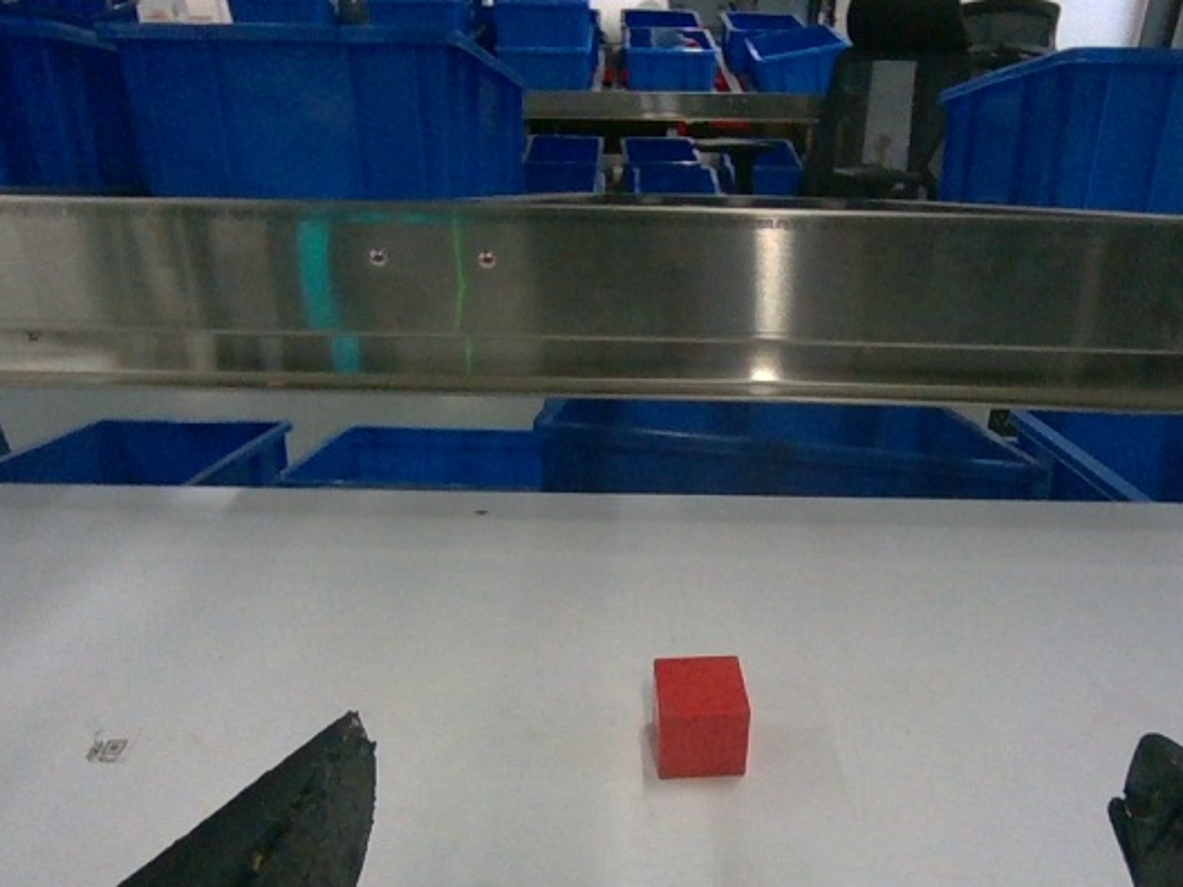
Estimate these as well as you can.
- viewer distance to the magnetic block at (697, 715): 34.9 cm
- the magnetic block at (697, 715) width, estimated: 3.7 cm
